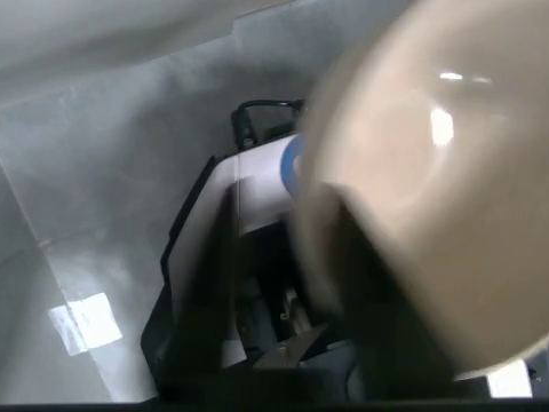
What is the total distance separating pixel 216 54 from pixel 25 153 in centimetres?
37.0

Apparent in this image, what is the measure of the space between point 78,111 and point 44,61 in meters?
0.258

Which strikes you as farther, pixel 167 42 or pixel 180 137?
pixel 180 137

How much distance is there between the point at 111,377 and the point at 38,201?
0.397 m

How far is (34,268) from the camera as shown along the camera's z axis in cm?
64.2

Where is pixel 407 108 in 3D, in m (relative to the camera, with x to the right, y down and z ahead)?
(0.051, -0.038, 0.148)

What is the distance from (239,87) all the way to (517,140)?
0.547m

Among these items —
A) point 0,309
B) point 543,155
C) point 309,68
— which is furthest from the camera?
point 309,68

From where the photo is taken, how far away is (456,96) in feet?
0.490

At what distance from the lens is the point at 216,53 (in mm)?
627

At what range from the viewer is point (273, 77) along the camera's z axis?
2.136ft

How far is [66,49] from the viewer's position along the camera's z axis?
364mm

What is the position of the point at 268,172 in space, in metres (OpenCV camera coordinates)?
(-0.008, -0.041, 0.459)

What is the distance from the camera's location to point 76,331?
27.38 inches

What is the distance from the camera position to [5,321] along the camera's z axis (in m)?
0.542

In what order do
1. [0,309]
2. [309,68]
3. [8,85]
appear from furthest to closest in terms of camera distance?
[309,68], [0,309], [8,85]

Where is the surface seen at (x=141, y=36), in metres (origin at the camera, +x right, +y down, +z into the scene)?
(-0.147, -0.188, 0.406)

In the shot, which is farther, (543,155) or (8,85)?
(8,85)

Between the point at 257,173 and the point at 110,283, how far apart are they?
42.5cm

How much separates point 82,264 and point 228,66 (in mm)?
449

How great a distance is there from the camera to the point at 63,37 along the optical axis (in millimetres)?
327

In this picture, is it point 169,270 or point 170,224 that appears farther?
point 170,224

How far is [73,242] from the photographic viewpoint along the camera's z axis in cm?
66.6
